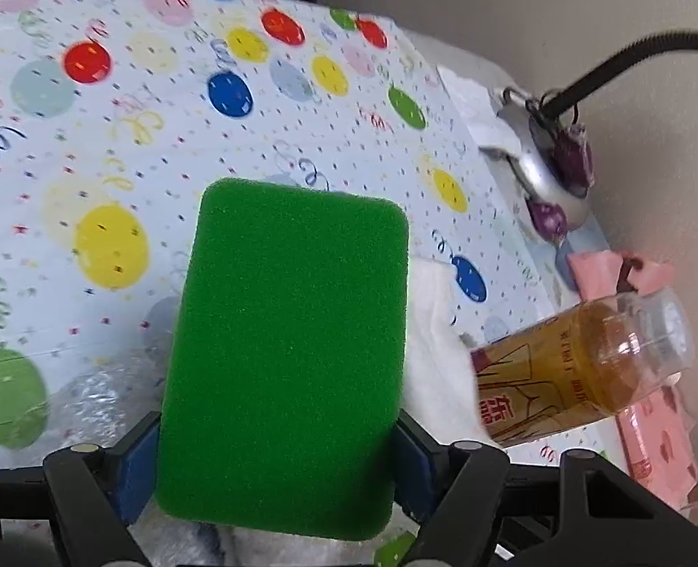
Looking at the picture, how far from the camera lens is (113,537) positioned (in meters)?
0.062

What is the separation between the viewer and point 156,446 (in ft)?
0.390

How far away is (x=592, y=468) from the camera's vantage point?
85 millimetres

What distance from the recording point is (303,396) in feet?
0.422

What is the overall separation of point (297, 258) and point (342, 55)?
38.1 centimetres

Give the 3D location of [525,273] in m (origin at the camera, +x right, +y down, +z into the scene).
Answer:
(0.176, -0.011, 0.498)

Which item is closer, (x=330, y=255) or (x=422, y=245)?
(x=330, y=255)

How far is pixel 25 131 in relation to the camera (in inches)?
9.75

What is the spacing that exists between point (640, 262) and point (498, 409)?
47.9 centimetres

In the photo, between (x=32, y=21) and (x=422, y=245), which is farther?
(x=422, y=245)

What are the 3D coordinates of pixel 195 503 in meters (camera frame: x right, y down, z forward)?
(-0.038, 0.056, 0.119)

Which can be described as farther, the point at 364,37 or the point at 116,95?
the point at 364,37

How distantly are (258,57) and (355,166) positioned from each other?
120 mm

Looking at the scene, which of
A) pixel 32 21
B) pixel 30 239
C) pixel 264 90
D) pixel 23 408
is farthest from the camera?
pixel 264 90

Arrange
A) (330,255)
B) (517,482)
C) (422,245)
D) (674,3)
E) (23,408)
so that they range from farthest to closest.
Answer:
(674,3) > (422,245) > (23,408) > (330,255) > (517,482)

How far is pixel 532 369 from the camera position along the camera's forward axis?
263mm

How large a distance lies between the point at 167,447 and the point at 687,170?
0.763m

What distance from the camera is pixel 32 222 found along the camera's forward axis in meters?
0.233

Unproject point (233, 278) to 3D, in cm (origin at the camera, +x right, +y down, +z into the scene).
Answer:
(-3.0, -0.1, 13.5)

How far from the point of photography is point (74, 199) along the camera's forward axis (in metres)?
0.253

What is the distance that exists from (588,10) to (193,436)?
807mm

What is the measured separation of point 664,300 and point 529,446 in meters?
0.220

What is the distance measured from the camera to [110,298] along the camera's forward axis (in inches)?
9.70
